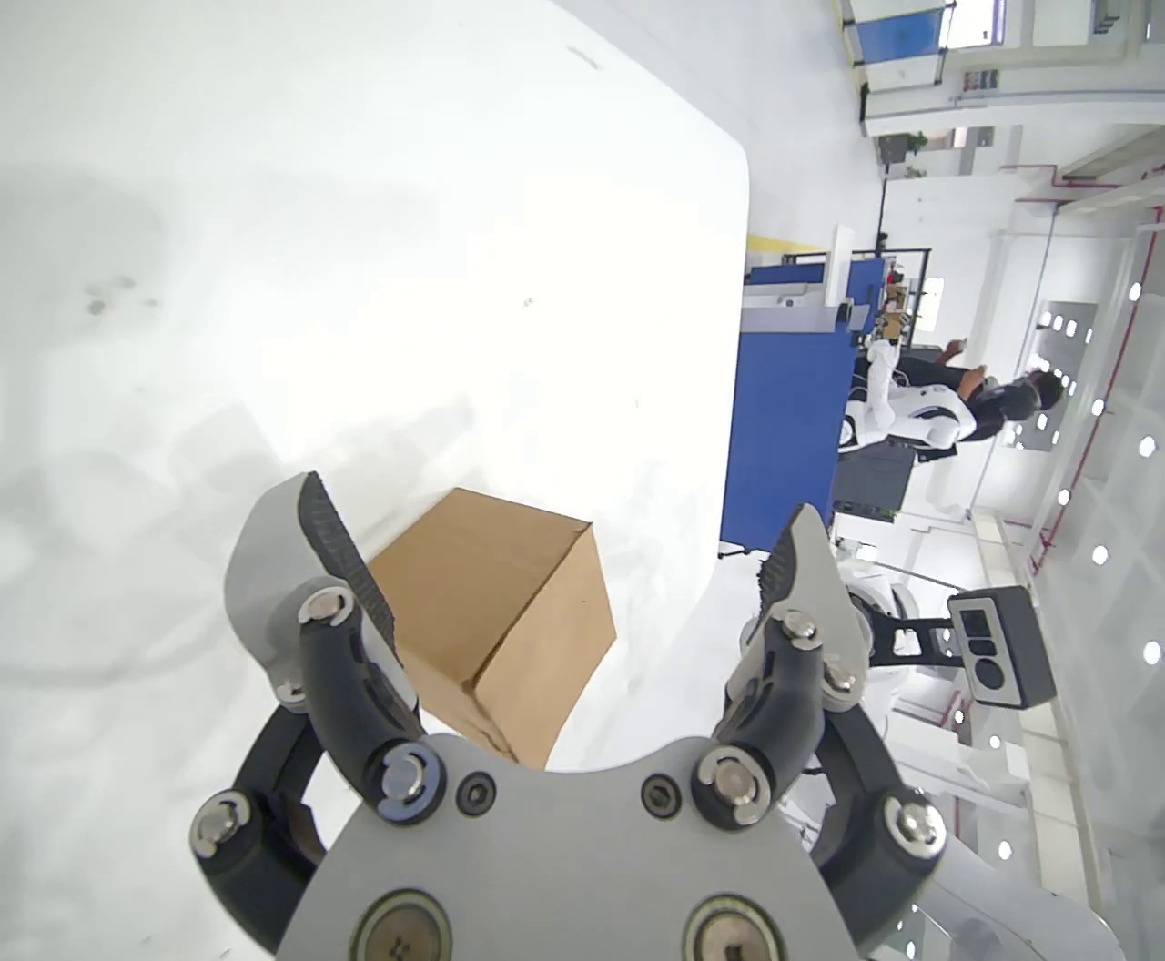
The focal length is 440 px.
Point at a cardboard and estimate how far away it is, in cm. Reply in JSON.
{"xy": [495, 591], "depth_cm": 16.7}
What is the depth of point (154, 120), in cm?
10.4
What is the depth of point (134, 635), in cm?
12.4
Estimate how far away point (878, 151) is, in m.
5.192
